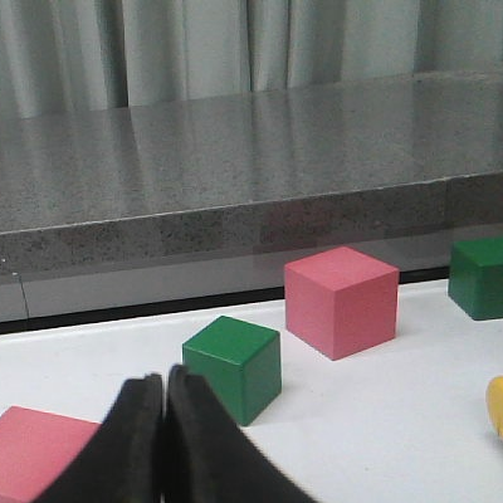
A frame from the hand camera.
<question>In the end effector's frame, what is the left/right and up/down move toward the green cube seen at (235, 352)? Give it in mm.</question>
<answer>It's 51 mm to the right and 115 mm down in the gripper's frame.</answer>
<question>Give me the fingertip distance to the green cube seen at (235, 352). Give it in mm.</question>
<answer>Around 289 mm, I'd say.</answer>
